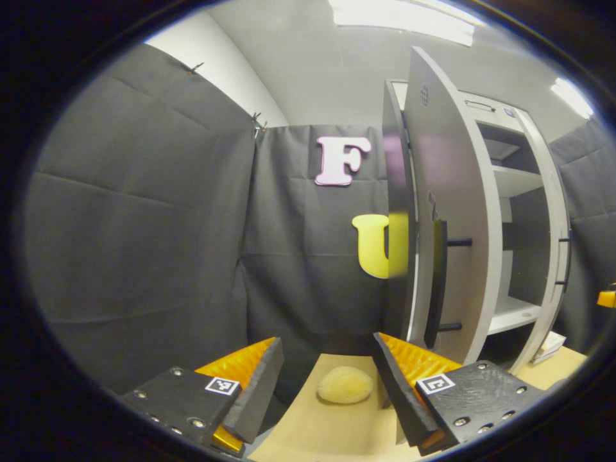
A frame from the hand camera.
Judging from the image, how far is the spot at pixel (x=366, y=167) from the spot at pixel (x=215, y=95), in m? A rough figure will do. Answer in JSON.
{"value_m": 0.89}
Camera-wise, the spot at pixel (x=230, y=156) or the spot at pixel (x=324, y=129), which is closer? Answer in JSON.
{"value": "spot at pixel (x=230, y=156)"}
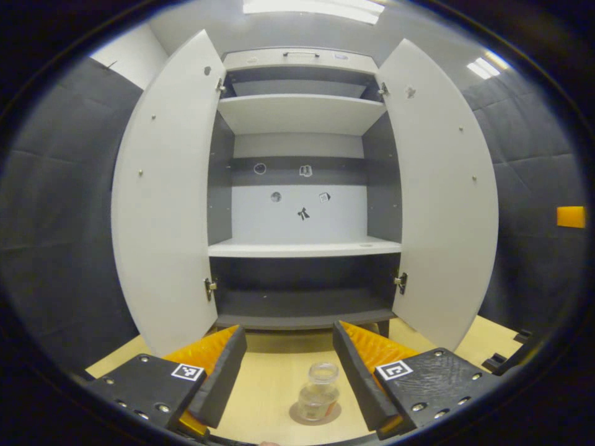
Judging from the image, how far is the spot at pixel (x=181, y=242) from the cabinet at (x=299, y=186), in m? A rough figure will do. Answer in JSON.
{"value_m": 0.50}
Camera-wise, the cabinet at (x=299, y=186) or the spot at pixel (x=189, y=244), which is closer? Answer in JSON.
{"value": "spot at pixel (x=189, y=244)"}
